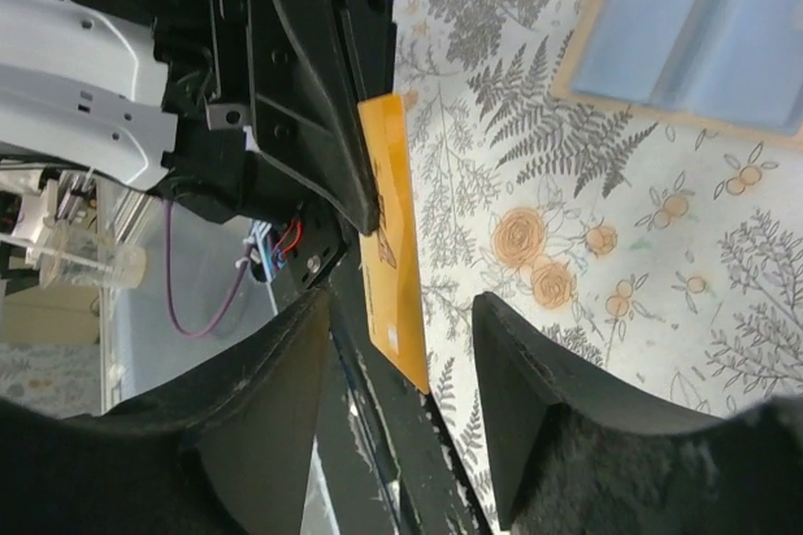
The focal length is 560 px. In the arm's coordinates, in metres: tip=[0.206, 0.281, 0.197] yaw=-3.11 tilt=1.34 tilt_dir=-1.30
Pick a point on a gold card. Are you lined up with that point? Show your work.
Gold card: at (387, 248)
Where the gripper would land if it went straight down: (685, 361)
Offset right in the picture ≈ -0.016 m
Offset up in the picture ≈ 0.021 m
Picture right, in the arm's axes = (cos(yaw), sin(yaw)) = (cos(-3.11), sin(-3.11)) = (-1.000, -0.032)
Picture up, in the arm's axes = (-sin(yaw), cos(yaw)) = (0.032, -1.000)
Move = offset right × picture right + offset up × picture up = -0.016 × (-1.000, -0.032) + 0.021 × (0.032, -1.000) = (0.017, -0.020) m
New position = tip + move = (0.206, 0.281) + (0.017, -0.020) = (0.223, 0.261) m
Length of the move = √(0.017² + (-0.020)²) = 0.026 m
Lined up (within 0.02 m)? 0.026 ≥ 0.02, so no
